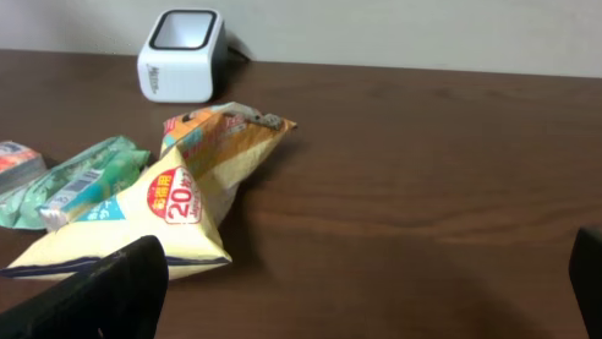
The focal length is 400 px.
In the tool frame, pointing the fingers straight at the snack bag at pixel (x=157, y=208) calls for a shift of 119 mm left and 68 mm down.
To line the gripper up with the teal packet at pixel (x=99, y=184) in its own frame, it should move 192 mm left and 87 mm down.
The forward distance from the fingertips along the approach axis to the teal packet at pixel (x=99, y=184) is 171 mm.
